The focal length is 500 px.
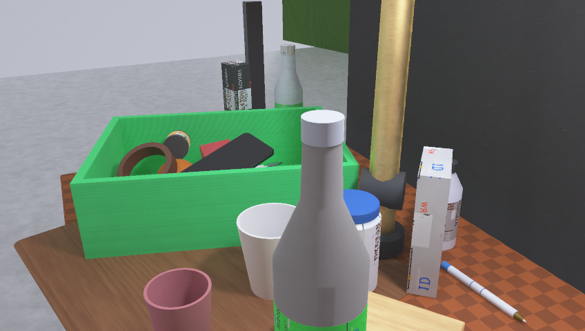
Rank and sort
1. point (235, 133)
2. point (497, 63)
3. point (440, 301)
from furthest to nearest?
point (235, 133) → point (497, 63) → point (440, 301)

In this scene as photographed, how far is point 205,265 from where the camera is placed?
2.292 feet

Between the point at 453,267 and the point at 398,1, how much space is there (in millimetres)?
355

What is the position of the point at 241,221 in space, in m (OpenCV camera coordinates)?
(-0.065, 0.071, 0.627)

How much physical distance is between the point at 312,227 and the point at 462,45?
0.62 meters

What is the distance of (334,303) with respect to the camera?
1.182 ft

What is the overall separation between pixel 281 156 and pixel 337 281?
66.2 cm

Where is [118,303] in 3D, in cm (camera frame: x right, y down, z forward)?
(-21.9, 17.4, 62.6)

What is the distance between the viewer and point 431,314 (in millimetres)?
519

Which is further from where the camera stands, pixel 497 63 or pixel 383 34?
pixel 497 63

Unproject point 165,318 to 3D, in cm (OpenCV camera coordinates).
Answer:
(-11.8, 14.2, 46.2)

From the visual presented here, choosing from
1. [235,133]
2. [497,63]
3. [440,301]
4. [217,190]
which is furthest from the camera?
[235,133]

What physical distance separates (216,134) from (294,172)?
310mm

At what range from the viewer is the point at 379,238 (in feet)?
2.00

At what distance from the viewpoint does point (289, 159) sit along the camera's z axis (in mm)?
1012

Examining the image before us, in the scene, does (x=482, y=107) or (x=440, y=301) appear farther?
(x=482, y=107)

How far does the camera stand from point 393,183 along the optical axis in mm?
670

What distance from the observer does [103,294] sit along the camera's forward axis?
25.29 inches

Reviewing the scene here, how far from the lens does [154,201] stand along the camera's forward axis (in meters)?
0.70

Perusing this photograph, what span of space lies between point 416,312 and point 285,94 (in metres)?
0.59

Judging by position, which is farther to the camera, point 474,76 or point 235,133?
point 235,133

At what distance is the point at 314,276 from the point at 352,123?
0.91 metres

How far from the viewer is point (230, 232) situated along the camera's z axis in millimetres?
733
